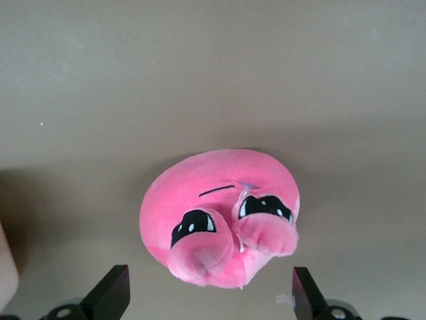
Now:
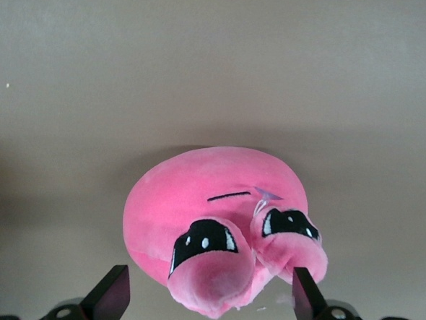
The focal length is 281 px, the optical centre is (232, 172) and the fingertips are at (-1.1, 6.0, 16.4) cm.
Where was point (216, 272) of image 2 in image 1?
[197, 248]
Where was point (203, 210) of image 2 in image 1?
[195, 204]
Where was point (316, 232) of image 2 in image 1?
[289, 212]
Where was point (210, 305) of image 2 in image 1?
[195, 273]
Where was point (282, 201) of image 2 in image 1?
[261, 190]
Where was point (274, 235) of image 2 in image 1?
[247, 216]
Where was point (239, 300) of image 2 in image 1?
[220, 271]
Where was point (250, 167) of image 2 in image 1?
[235, 165]
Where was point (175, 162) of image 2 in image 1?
[175, 168]
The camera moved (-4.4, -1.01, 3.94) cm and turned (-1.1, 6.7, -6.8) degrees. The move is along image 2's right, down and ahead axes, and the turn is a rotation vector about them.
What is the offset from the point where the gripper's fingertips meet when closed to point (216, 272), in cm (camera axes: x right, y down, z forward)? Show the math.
Same point in image 1: (197, 248)
Lens distortion: small
With the camera's turn undone = (197, 248) rotated by (1.1, -6.7, 6.8) degrees = (155, 237)
Shift in x = 155 - 216 = -61 px
Pixels from centre = 155 - 232 = -77 px
Depth = (focal length · move right - pixels from centre · move ahead) / shift = (281 · (-4.4) - (-77) · 3.94) / (-61) = (-1236.4 - (-303.38)) / (-61) = -933.02 / (-61) = 15.3 cm
Right of the camera = (x - centre x) · depth / focal length = (216 - 232) · 15.3 / 281 = -0.9 cm
Down from the camera = (y - centre y) · depth / focal length = (272 - 172) · 15.3 / 281 = 5.4 cm
Offset = (right, down, depth) - fingertips = (-0.9, 5.4, 15.3) - (-1.1, 6.0, 16.4) = (0.2, -0.6, -1.1) cm
If I closed now, would that point be between the fingertips? yes
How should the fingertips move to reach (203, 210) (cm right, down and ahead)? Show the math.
Same point in image 1: (195, 204)
Lens distortion: small
With the camera's turn undone = (195, 204) rotated by (1.1, -6.7, 6.8) degrees = (158, 193)
Shift in x = 158 - 203 = -45 px
Pixels from centre = 158 - 232 = -74 px
Depth = (focal length · move right - pixels from centre · move ahead) / shift = (281 · (-4.4) - (-74) · 3.94) / (-45) = (-1236.4 - (-291.56)) / (-45) = -944.84 / (-45) = 21.0 cm
Right of the camera = (x - centre x) · depth / focal length = (203 - 232) · 21.0 / 281 = -2.2 cm
Down from the camera = (y - centre y) · depth / focal length = (210 - 172) · 21.0 / 281 = 2.8 cm
Offset = (right, down, depth) - fingertips = (-2.2, 2.8, 21.0) - (-1.1, 6.0, 16.4) = (-1.1, -3.2, 4.6) cm
If I closed now, would that point be between the fingertips? no
